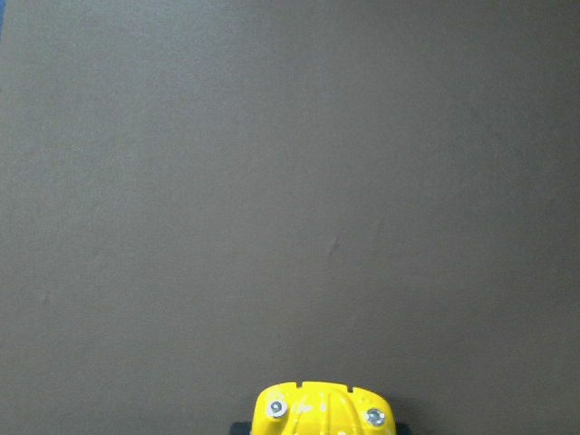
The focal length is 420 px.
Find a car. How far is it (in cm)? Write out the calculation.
Location: (291, 408)
Edge pixels: (255, 408), (390, 408)
Apparent size = 390 - 255 = 135 px
Actual size ≈ 4.4 cm
Distance = focal length × actual size / apparent size = 420 × 4.4 / 135 = 13.7 cm
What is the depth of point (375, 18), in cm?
19.2
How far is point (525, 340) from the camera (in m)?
0.168
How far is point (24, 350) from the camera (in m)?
0.178
